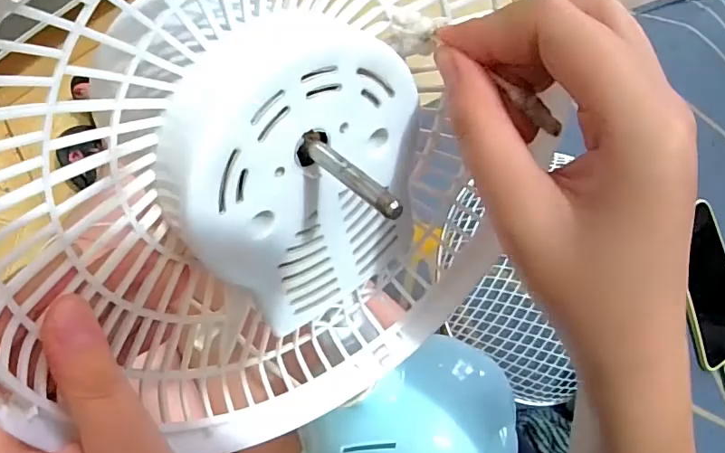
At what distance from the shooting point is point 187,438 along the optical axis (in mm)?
184

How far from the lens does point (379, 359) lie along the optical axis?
23.8cm

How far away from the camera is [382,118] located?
17.8cm

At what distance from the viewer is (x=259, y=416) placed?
206 millimetres

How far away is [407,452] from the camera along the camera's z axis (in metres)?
0.262

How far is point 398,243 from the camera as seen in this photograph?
0.223 meters

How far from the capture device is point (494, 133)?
0.159 metres

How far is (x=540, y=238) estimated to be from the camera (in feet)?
0.499

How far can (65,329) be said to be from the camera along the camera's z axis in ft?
0.436
